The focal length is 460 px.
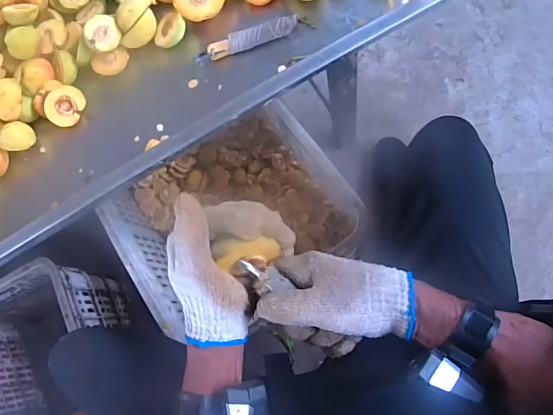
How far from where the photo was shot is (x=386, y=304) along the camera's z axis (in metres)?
0.379

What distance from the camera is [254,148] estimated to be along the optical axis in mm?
952

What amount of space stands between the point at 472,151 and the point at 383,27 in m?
0.201

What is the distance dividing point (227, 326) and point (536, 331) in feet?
0.928

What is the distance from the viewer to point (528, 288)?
2.936ft

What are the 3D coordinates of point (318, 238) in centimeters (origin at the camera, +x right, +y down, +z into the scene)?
(8.0, 5.8, 85.8)

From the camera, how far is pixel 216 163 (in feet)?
3.176

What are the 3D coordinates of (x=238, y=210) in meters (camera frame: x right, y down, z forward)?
(-0.032, 0.003, 0.386)

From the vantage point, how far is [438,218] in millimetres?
454

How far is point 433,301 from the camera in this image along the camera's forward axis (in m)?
0.376

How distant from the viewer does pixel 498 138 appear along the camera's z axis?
0.981 metres

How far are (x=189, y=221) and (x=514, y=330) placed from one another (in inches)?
11.95

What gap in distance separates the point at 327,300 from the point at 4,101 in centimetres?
58.0

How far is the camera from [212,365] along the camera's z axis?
398 millimetres

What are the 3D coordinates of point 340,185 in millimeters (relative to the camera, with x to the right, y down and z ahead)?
(99, -33, 709)

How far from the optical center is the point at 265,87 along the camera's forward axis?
55.3 cm
